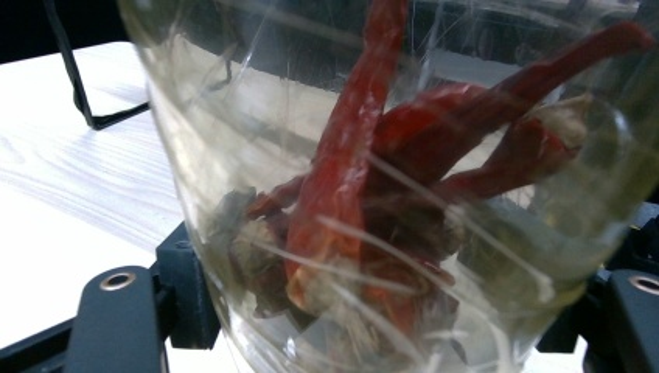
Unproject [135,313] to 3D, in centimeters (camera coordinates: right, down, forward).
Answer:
(-3.2, 2.1, 5.6)

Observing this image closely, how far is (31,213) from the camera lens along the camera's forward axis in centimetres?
27.9

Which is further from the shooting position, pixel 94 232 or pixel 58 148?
pixel 58 148

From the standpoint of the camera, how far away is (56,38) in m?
0.33

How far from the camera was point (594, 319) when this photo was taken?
0.07 metres

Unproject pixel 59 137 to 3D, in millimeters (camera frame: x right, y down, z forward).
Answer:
(-301, -54, 374)

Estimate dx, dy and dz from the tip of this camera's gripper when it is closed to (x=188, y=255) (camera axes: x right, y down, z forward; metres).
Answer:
(-0.038, 0.008, -0.043)

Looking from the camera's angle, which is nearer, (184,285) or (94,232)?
(184,285)

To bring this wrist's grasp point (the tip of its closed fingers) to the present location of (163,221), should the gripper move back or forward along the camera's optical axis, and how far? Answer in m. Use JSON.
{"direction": "forward", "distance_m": 0.171}

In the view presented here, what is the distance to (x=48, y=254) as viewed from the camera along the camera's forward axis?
0.25 metres

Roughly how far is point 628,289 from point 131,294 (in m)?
0.09

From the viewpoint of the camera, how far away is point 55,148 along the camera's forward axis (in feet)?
1.17

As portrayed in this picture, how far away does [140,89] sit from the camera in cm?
49.7

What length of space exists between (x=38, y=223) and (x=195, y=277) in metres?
0.29

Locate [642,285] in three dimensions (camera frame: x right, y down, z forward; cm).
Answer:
(5.9, 1.9, 6.3)

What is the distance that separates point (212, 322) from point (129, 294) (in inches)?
0.76

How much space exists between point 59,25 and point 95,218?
0.20 m

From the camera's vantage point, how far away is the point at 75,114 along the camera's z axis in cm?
42.0

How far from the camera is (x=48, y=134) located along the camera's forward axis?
0.38 metres

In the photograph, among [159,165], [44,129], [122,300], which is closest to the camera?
[122,300]

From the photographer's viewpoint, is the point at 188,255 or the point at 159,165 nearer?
the point at 188,255

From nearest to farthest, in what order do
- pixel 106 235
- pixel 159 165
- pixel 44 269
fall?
pixel 44 269
pixel 106 235
pixel 159 165

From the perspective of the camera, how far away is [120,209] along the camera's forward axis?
0.29 meters

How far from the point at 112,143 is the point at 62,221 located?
12.6 centimetres

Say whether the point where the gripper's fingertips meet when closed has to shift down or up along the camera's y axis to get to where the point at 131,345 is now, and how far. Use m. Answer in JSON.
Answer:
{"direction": "down", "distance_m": 0.017}

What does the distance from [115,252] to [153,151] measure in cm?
14.8

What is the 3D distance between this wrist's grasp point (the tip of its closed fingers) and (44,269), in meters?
0.25
